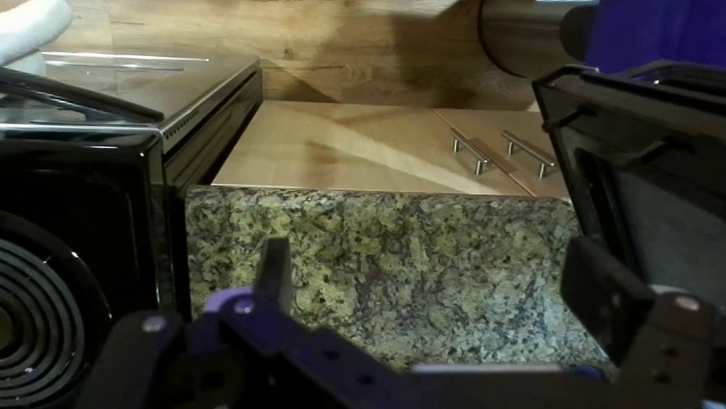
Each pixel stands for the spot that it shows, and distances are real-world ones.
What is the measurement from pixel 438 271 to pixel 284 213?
17.5 cm

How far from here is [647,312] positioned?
127 mm

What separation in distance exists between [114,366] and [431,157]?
28.51 inches

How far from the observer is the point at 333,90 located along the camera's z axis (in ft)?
4.26

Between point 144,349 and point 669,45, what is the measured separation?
59.0cm

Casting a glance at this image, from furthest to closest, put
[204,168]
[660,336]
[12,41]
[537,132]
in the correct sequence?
[537,132] → [204,168] → [12,41] → [660,336]

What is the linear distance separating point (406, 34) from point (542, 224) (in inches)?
34.06

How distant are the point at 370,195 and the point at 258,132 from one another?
441 mm

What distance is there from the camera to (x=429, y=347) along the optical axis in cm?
57.6

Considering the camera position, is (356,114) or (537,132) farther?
(356,114)

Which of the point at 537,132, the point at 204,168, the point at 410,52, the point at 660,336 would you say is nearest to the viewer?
the point at 660,336

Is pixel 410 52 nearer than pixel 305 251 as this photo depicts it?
No

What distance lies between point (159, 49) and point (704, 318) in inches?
51.78

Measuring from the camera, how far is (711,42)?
1.609ft

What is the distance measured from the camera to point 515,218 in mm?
529

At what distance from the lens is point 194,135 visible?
1.878 ft

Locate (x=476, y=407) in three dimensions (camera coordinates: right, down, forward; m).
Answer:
(0.019, 0.035, 0.088)

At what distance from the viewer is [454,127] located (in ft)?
3.39

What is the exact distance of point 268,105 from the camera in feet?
3.86

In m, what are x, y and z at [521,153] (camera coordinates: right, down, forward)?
(0.262, -0.085, 0.856)

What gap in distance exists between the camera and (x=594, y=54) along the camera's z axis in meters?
0.66

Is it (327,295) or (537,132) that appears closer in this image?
(327,295)

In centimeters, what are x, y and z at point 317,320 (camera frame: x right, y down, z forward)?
(-5.1, 12.8, 55.3)
